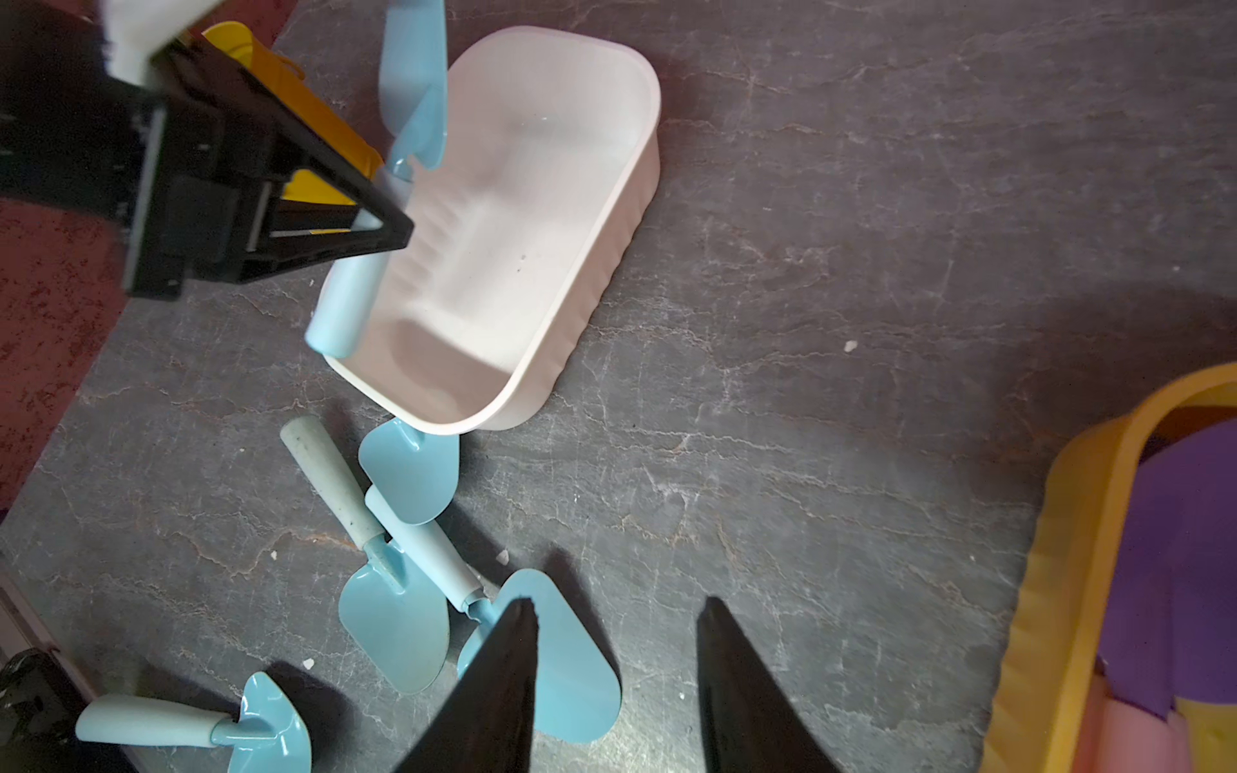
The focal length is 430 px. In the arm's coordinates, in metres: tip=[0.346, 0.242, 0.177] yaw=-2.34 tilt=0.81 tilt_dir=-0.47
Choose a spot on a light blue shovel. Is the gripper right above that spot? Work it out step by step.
Light blue shovel: at (268, 739)
Spot straight below the gripper: (696, 564)
Gap right in the image ≈ -0.283 m
Gap up in the image ≈ -0.110 m
Image right, in the arm's axes = (cos(yaw), sin(yaw)) = (cos(-2.34), sin(-2.34)) = (-0.696, -0.718)
Image up, in the arm's axes = (-sin(yaw), cos(yaw)) = (0.718, -0.696)
Move = gap right × image right + gap up × image up = -0.283 × (-0.696, -0.718) + (-0.110) × (0.718, -0.696) = (0.118, 0.280) m
Target = tip + move = (0.346, 0.242) + (0.118, 0.280) = (0.464, 0.522) m
Distance to move = √(0.118² + 0.280²) = 0.304 m
Lined up (within 0.02 m)? 0.304 ≥ 0.02, so no
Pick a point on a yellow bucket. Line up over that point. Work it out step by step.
Yellow bucket: at (1071, 562)
Spot straight below the gripper: (696, 564)
Gap right in the image ≈ 0.144 m
Gap up in the image ≈ 0.009 m
Image right, in the arm's axes = (cos(yaw), sin(yaw)) = (cos(-2.34), sin(-2.34)) = (-0.696, -0.718)
Image up, in the arm's axes = (-sin(yaw), cos(yaw)) = (0.718, -0.696)
Move = gap right × image right + gap up × image up = 0.144 × (-0.696, -0.718) + 0.009 × (0.718, -0.696) = (-0.094, -0.110) m
Target = tip + move = (0.346, 0.242) + (-0.094, -0.110) = (0.252, 0.132) m
Distance to move = √((-0.094)² + (-0.110)²) = 0.145 m
Already lined up (within 0.02 m)? 0.145 ≥ 0.02, so no
